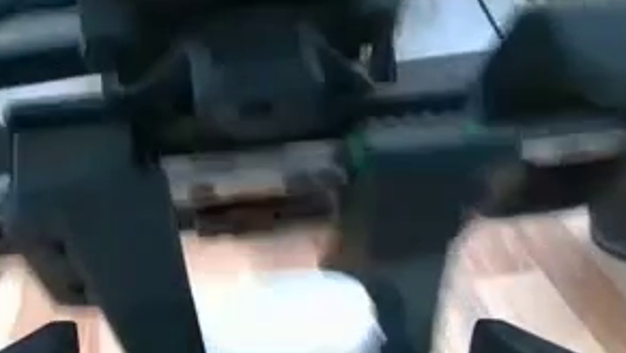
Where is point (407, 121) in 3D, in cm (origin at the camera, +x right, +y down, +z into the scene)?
(1.9, -1.1, 14.8)

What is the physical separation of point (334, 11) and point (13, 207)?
0.231ft

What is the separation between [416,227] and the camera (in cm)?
13.0

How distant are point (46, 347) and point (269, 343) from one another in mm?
33

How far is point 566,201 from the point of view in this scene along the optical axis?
0.18m

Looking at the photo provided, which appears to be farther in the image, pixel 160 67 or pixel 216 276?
pixel 216 276

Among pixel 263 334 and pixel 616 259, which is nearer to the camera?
pixel 263 334

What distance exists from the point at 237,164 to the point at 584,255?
14.48 inches

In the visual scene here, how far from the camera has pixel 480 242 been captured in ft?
1.58

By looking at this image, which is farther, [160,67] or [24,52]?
[24,52]

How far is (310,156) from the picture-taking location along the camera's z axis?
5.81 inches

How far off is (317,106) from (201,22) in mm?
28

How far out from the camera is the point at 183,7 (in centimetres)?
13.0

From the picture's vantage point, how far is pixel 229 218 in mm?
164

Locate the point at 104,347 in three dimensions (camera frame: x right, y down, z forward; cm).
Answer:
(-12.8, 10.5, 40.6)

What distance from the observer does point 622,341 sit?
386 mm

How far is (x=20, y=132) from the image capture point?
126mm
